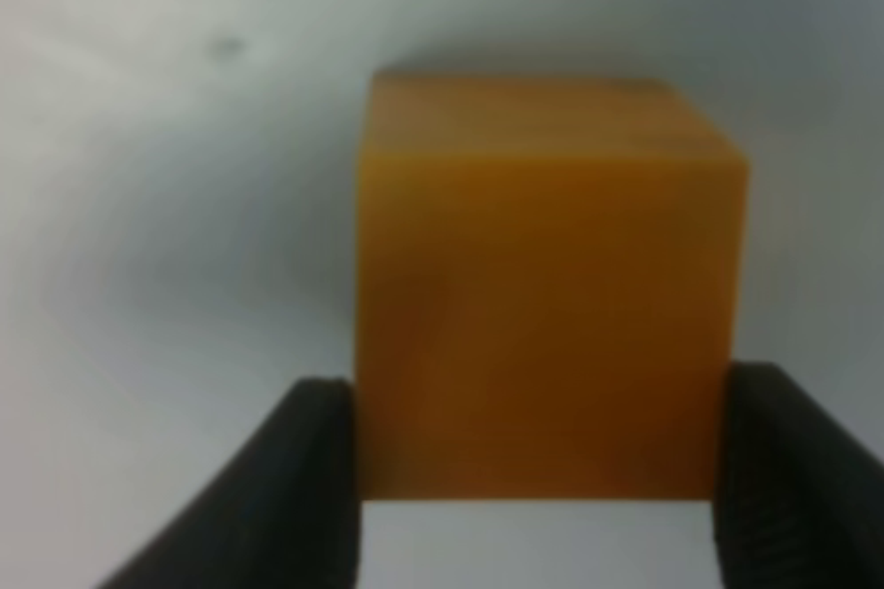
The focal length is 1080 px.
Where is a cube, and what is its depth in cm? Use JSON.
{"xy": [547, 304], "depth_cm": 11.2}
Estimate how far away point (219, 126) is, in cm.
14.3
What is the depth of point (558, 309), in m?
0.112
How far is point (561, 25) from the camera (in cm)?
14.3
